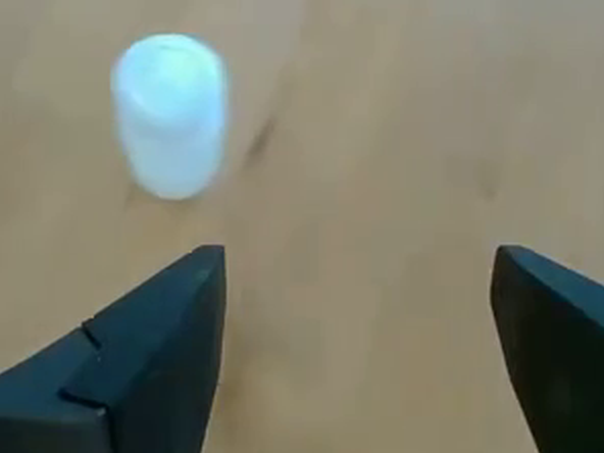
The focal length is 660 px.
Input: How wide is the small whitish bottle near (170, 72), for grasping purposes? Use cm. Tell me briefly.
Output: The width across the small whitish bottle near (170, 72) works out to 3.2 centimetres.
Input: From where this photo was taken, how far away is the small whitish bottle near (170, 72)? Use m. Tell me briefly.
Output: The small whitish bottle near (170, 72) lies at roughly 0.185 metres from the camera.
